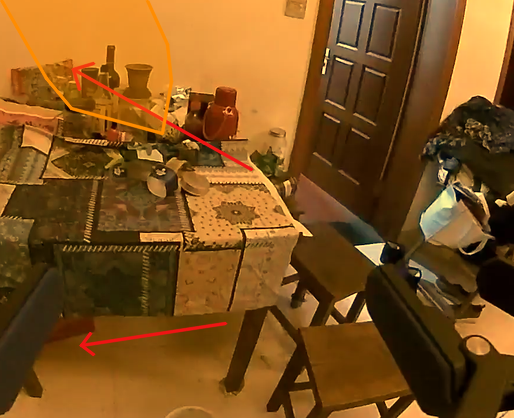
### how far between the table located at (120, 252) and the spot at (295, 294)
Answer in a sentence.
Going straight from the table located at (120, 252) to the spot at (295, 294) covers 1023 mm.

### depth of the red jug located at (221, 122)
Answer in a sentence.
Looking through the camera, the red jug located at (221, 122) is about 1001 mm away.

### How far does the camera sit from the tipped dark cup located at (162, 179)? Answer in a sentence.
In camera coordinates, the tipped dark cup located at (162, 179) has a depth of 782 mm.

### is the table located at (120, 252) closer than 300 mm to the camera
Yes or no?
No.

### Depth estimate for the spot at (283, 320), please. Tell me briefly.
The depth of the spot at (283, 320) is 1288 mm.

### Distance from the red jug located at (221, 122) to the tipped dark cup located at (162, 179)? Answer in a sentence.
distance from the tipped dark cup located at (162, 179) to the red jug located at (221, 122) is roughly 304 mm

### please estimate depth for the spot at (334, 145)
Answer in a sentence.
The photo places the spot at (334, 145) at a depth of 2379 mm.

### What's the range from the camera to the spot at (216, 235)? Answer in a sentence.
Along the camera's viewing axis, the spot at (216, 235) is 713 mm out.

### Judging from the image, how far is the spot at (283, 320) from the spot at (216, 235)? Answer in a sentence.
The actual distance between the spot at (283, 320) and the spot at (216, 235) is close to 702 mm.

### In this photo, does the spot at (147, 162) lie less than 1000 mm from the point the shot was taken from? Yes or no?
Yes.

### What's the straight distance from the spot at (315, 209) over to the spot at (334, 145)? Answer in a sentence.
Going straight from the spot at (315, 209) to the spot at (334, 145) covers 463 mm.

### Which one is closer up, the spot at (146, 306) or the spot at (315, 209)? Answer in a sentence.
In the depth comparison of the spot at (146, 306) and the spot at (315, 209), the closer one is the spot at (146, 306).

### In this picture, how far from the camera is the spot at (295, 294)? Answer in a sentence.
The spot at (295, 294) has a depth from the camera of 1527 mm.

